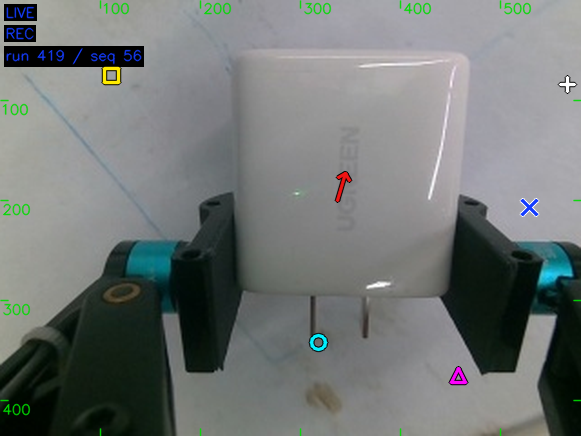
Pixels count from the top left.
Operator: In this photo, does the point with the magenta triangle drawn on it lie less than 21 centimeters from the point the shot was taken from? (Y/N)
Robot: Y
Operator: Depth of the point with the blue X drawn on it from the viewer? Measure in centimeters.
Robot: 12.0 centimeters
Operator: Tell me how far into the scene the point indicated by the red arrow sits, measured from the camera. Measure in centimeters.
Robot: 8.4 centimeters
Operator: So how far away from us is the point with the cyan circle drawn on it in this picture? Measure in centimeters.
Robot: 13.9 centimeters
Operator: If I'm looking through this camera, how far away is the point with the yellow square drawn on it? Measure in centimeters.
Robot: 11.9 centimeters
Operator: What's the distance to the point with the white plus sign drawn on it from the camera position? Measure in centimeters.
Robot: 11.0 centimeters
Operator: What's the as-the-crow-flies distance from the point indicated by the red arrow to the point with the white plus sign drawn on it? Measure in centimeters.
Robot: 7.8 centimeters
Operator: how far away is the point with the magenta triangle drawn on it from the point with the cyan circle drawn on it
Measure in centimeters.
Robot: 5.2 centimeters
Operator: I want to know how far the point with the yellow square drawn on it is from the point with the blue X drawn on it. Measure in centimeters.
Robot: 13.5 centimeters
